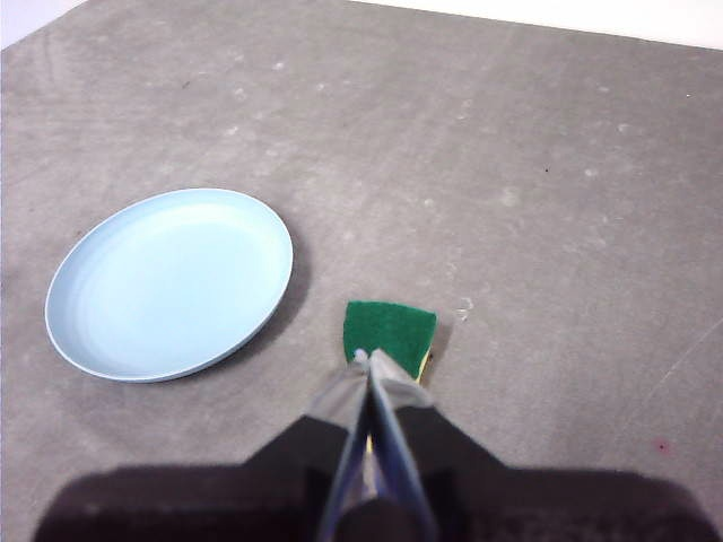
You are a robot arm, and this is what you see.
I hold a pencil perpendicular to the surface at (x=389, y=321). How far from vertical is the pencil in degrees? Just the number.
4
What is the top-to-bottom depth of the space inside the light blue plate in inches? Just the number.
0.7
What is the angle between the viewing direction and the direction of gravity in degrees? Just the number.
39
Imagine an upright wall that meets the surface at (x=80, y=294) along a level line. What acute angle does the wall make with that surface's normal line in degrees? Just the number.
22
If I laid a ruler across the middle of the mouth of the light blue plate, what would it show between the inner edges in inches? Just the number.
7.5
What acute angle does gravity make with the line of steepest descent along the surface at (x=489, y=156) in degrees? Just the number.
90
